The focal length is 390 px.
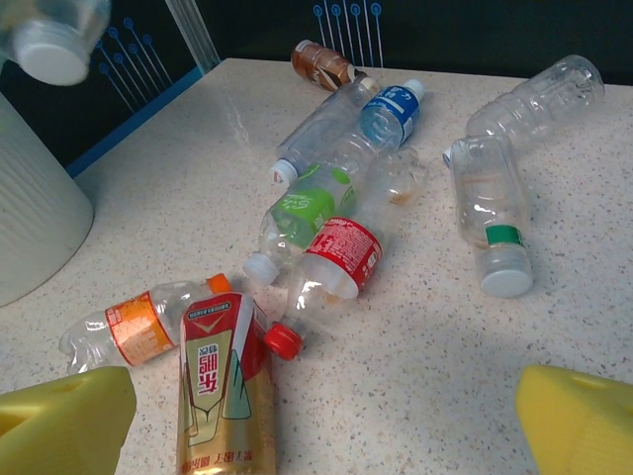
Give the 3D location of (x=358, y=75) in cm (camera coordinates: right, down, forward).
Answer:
(6.0, -24.6, 57.2)

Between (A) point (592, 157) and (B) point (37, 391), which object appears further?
(A) point (592, 157)

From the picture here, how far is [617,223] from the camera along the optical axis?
348 mm

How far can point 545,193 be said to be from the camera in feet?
1.280

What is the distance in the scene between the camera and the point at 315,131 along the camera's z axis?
0.478 metres

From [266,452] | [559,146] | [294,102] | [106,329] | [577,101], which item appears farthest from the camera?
[294,102]

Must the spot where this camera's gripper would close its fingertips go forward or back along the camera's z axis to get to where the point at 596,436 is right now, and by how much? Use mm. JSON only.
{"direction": "back", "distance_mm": 25}

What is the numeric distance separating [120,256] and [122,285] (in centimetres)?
5.2

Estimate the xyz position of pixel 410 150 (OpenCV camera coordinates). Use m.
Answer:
(0.097, -0.094, 0.401)

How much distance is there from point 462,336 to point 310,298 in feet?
0.425

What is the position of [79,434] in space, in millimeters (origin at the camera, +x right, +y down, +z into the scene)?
(-46, 37, 74)

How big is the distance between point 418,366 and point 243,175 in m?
0.349

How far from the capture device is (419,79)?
0.586 meters

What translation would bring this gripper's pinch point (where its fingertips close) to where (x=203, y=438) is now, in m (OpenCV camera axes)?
(-0.076, 0.093, 0.156)

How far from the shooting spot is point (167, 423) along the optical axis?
1.087ft

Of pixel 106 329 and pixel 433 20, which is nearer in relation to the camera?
pixel 106 329

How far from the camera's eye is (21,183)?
17.27 inches

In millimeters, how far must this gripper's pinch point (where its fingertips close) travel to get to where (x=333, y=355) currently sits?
250

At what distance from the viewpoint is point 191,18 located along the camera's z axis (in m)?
0.795

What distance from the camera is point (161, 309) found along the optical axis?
1.151 ft

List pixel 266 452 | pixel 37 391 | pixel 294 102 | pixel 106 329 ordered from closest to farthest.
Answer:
pixel 37 391 < pixel 266 452 < pixel 106 329 < pixel 294 102

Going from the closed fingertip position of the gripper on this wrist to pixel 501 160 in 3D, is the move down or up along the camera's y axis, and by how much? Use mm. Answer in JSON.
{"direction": "up", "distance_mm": 108}

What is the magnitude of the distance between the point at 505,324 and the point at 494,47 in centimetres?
41.0

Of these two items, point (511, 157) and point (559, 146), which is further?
point (559, 146)

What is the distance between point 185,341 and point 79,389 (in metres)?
0.238

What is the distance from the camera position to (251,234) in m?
0.457

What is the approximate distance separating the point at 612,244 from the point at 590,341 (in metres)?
0.100
